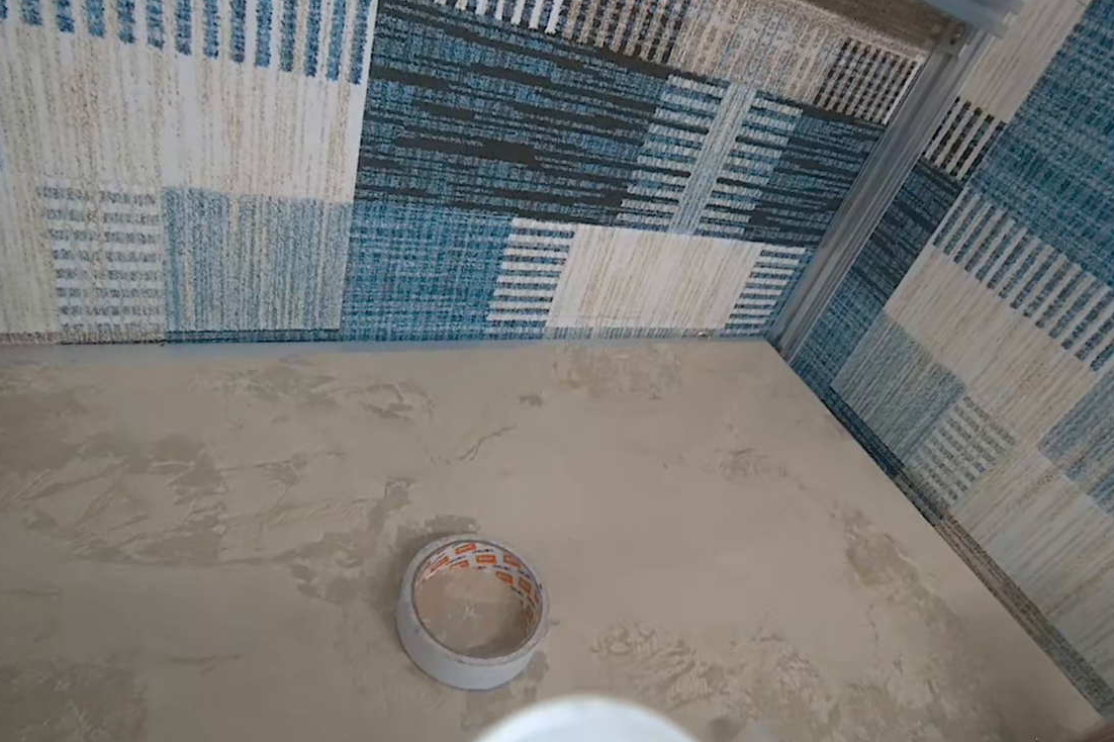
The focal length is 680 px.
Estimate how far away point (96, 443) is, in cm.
42.7
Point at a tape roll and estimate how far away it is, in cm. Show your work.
Pixel: (471, 642)
Edges: (459, 689), (485, 538)
Size in the image = √((485 - 459)² + (689 - 538)²) = 153 px
Actual size ≈ 9.4 cm
Depth = focal length · actual size / size in the image = 680 · 9.4 / 153 = 41.8 cm
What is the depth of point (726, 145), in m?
0.664
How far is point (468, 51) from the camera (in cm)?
50.0
